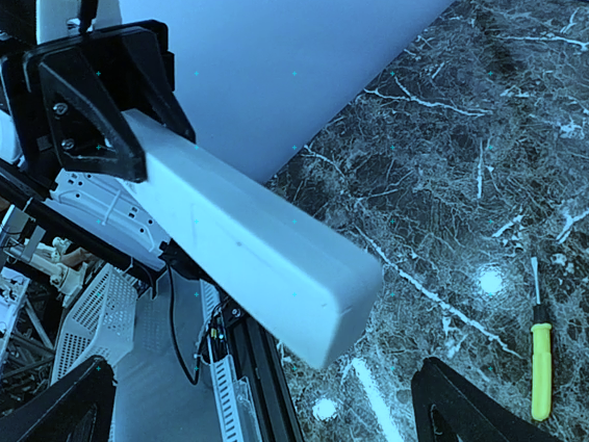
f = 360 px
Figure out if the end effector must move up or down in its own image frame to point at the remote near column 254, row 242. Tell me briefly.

Looks like up.

